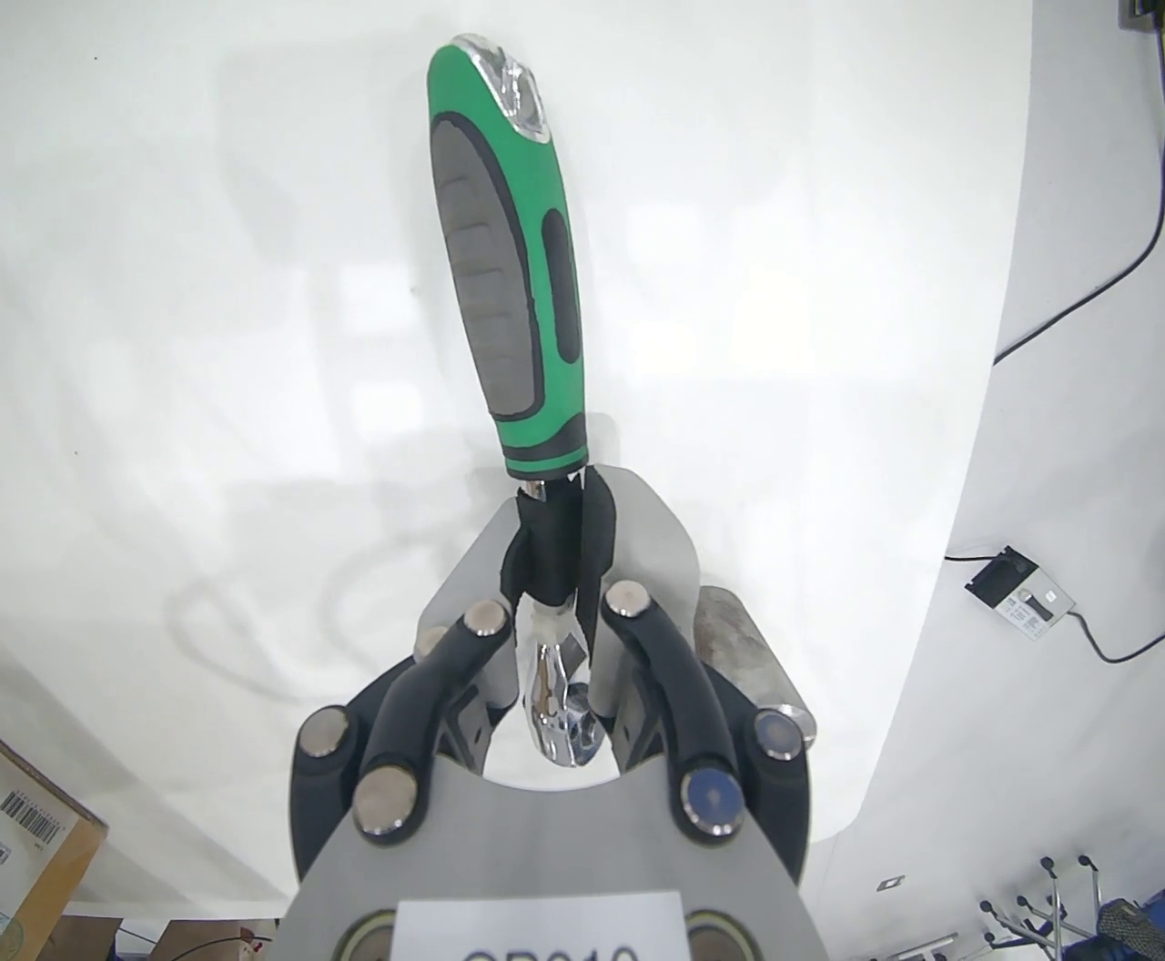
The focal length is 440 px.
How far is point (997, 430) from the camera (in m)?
0.786
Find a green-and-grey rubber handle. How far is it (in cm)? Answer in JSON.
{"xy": [506, 273], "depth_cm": 8.7}
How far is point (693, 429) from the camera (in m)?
0.135
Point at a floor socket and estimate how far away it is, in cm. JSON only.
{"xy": [1019, 598], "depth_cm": 89.8}
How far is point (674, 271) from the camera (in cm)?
11.3
